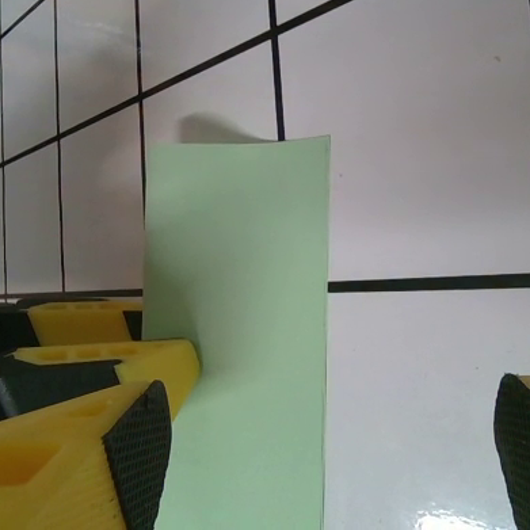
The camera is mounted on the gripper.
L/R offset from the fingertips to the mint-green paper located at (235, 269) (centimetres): left 4
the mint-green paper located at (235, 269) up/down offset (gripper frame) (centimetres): down 5
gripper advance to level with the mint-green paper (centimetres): 12
